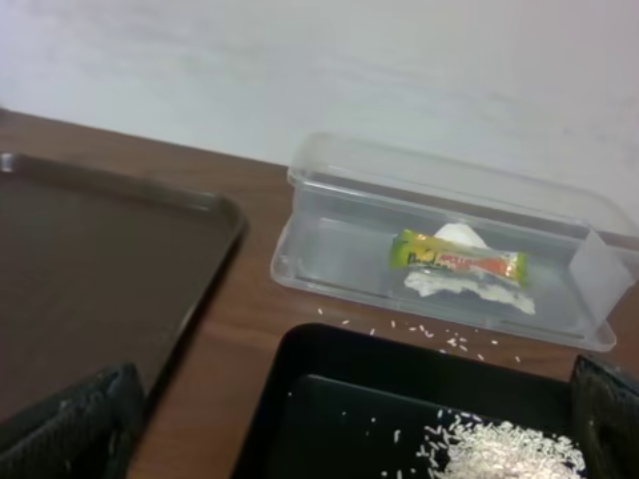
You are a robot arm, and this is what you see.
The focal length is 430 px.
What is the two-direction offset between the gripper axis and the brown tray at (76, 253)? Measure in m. left: 0.233 meters, then down: 0.094 meters
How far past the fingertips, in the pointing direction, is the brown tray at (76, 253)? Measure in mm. 256 millimeters
